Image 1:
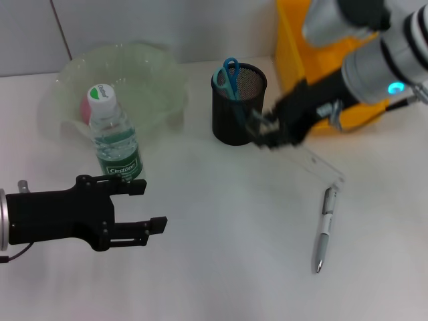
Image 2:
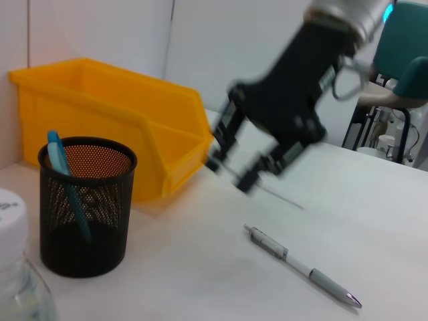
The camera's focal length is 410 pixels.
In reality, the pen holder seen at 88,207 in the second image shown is 3.0 inches wide.
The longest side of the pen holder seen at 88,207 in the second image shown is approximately 5.0 inches.
